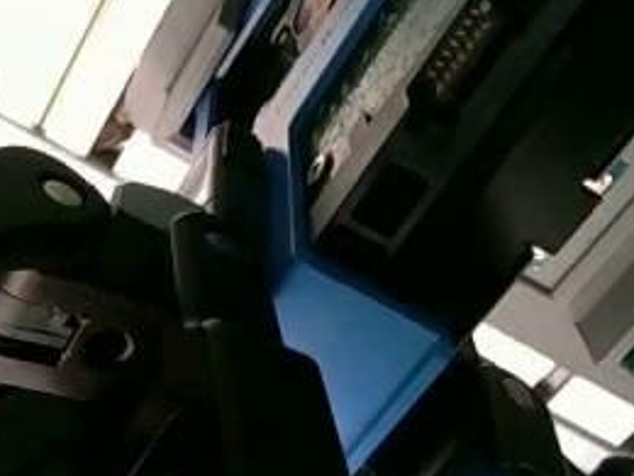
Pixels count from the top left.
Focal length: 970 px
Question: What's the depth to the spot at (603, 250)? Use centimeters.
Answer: 27.9 centimeters

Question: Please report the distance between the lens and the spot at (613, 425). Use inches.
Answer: 12.9 inches

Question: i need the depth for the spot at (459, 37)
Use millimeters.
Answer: 111 millimeters

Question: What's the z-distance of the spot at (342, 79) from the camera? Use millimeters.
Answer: 144 millimeters

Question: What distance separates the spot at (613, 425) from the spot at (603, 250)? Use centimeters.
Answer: 7.9 centimeters

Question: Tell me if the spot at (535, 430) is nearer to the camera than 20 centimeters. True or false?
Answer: true

